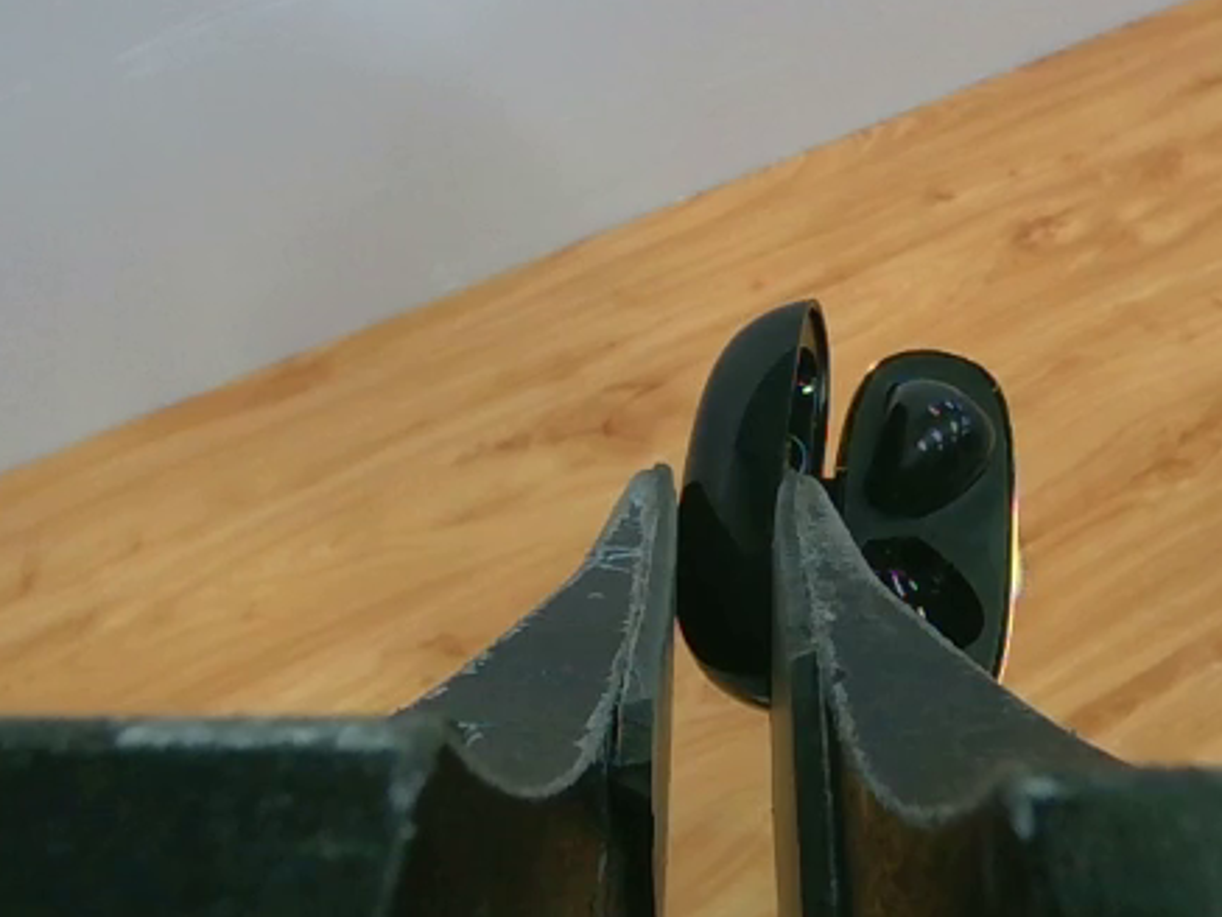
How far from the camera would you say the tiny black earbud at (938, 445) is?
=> I'd estimate 15.4 cm.
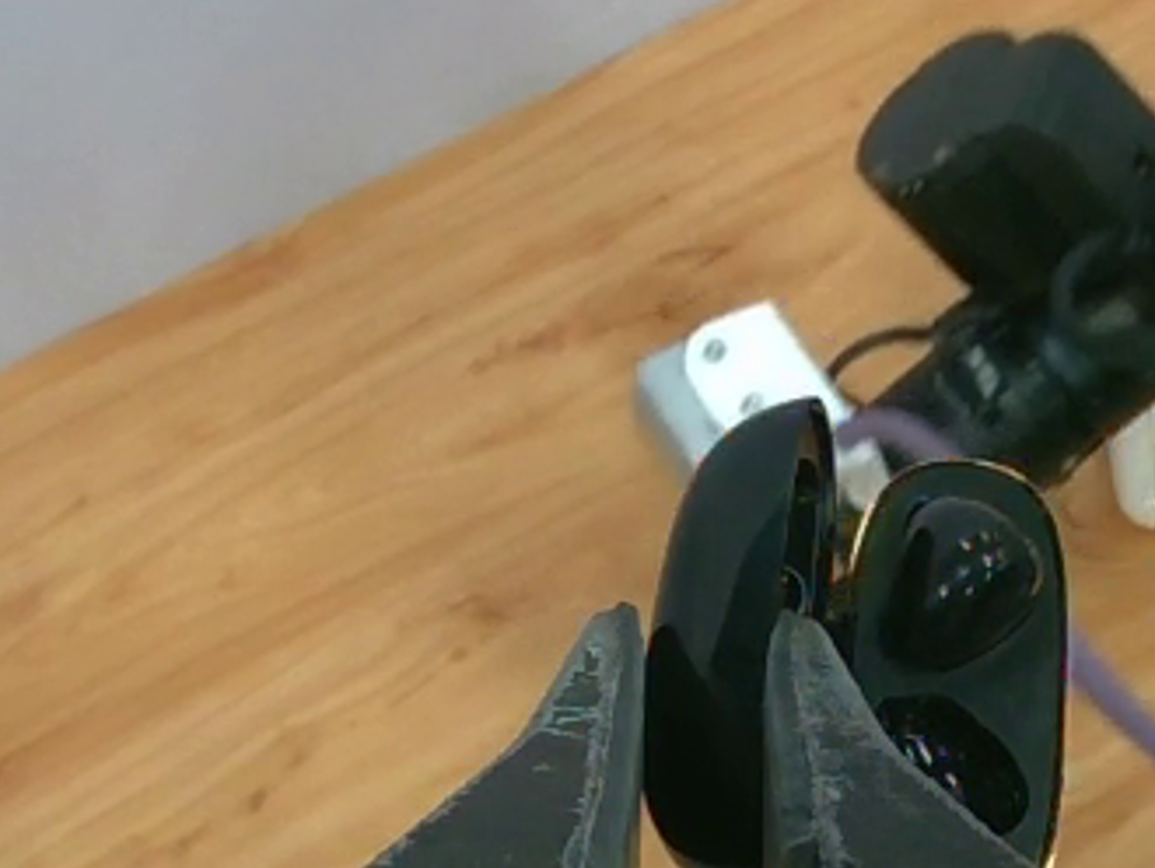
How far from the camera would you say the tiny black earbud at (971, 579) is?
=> I'd estimate 15.4 cm.
